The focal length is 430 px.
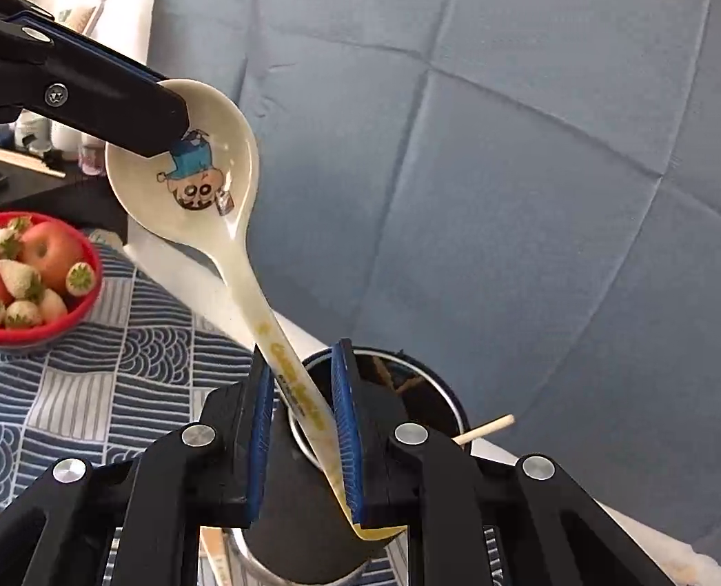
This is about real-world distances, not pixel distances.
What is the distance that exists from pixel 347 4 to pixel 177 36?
0.775ft

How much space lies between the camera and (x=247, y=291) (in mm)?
109

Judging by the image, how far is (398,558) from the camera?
0.978 feet

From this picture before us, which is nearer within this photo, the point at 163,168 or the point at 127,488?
the point at 127,488

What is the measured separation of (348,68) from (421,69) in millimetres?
68

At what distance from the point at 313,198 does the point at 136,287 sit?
233 mm

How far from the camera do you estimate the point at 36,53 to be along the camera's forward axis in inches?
2.01

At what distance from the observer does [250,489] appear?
72mm

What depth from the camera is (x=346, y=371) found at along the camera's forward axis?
0.348ft

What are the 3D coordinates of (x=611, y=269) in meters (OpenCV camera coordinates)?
(0.202, -0.013, 0.297)

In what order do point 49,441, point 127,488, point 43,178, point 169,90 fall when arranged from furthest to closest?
point 43,178 > point 49,441 > point 169,90 > point 127,488

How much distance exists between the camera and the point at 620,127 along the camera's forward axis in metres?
0.255

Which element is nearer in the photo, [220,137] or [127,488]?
[127,488]

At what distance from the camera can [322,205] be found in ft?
1.312

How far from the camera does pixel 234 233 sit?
0.108 metres

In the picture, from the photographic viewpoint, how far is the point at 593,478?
1.220 ft

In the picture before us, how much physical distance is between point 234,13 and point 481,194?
30.9 cm

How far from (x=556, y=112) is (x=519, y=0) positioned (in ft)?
0.298

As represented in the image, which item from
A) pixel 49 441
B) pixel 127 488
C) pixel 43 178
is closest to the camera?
pixel 127 488

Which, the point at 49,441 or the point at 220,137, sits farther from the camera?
the point at 49,441

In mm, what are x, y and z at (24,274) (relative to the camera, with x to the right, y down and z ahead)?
(-280, -9, 276)

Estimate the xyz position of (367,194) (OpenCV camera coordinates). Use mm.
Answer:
(7, -88, 374)

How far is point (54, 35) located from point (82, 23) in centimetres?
46.1
